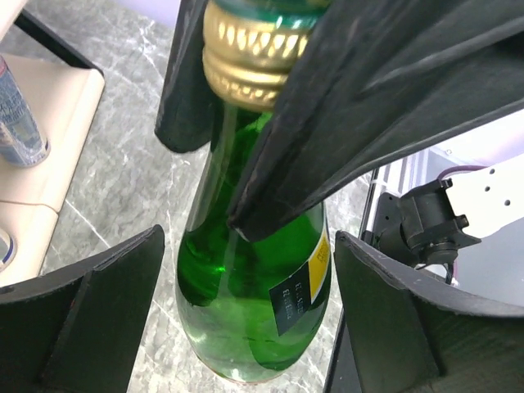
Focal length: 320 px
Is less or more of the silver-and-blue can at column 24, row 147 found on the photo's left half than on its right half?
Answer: more
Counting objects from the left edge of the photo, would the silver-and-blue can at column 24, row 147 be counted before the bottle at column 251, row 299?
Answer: yes
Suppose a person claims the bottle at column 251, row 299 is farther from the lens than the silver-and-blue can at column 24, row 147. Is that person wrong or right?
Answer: wrong
